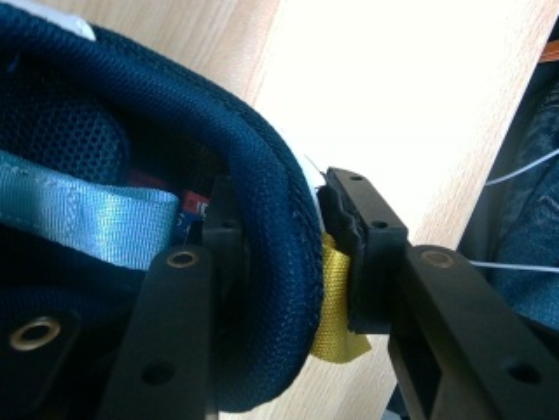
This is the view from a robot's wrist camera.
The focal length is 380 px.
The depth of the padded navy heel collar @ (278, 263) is 73 millimeters.
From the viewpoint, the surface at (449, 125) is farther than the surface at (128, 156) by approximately 87 millimeters.
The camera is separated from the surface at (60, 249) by 83 millimeters.
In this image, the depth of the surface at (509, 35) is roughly 165 millimeters.
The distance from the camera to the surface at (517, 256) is 231 millimeters.
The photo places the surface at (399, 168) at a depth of 167 millimeters.
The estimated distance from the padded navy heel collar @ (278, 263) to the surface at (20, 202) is 56 millimeters.
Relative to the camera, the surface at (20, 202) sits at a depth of 77 millimeters.
